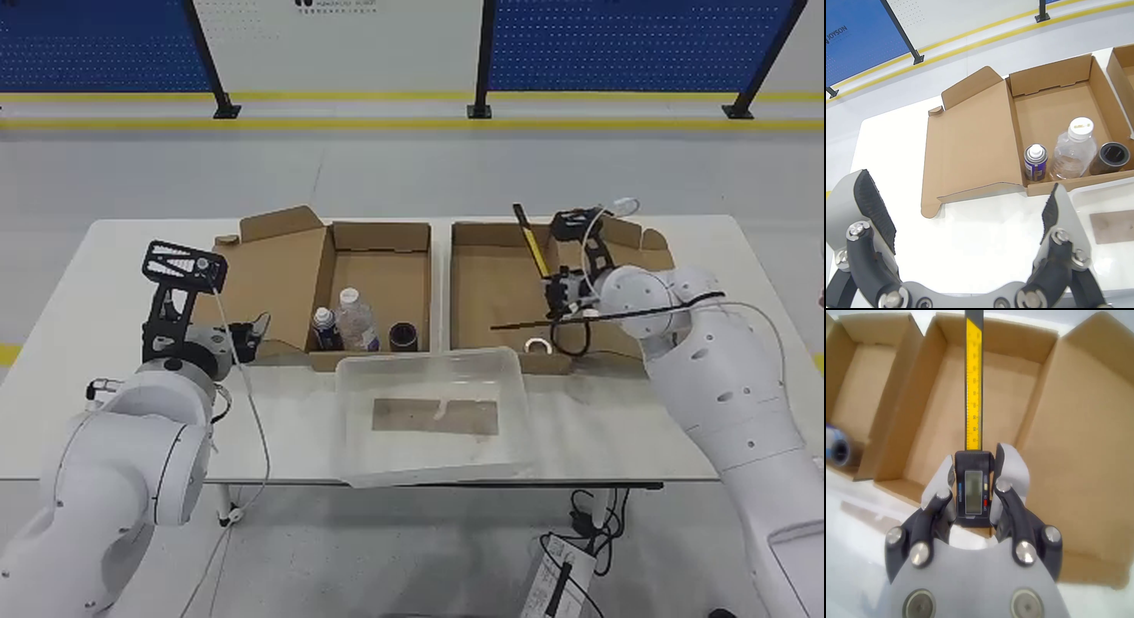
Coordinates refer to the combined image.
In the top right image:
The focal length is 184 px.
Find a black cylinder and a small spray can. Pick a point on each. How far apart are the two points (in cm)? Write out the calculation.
Black cylinder: at (1113, 157), depth ≈ 33.6 cm
Small spray can: at (1036, 162), depth ≈ 34.6 cm
Offset across the image ≈ 14.7 cm
Depth offset = 34.6 − 33.6 = 1.0 cm
Straight-line distance = √(offset across the image² + depth offset²) = √(14.7² + 1.0²) = 14.7 cm
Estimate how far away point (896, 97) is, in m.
2.075
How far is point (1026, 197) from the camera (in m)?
0.416
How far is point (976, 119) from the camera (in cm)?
49.3
